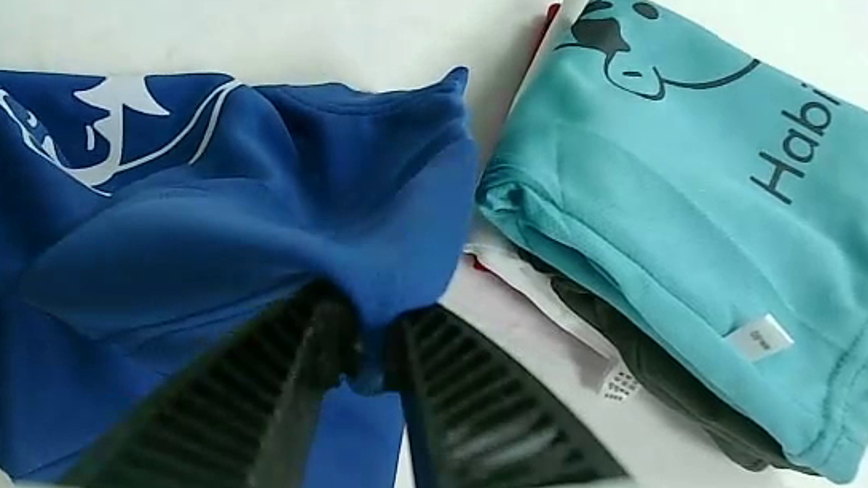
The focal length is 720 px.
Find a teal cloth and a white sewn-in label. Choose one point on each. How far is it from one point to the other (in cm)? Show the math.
Teal cloth: at (699, 185), depth ≈ 25.5 cm
White sewn-in label: at (763, 337), depth ≈ 23.3 cm
Offset in the image plane ≈ 5.0 cm
Depth offset = 25.5 - 23.3 = 2.2 cm
Straight-line distance = √(offset in the image plane² + depth offset²) = √(5.0² + 2.2²) = 5.5 cm
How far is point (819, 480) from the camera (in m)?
0.311
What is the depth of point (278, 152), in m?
0.267
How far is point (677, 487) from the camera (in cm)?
29.4
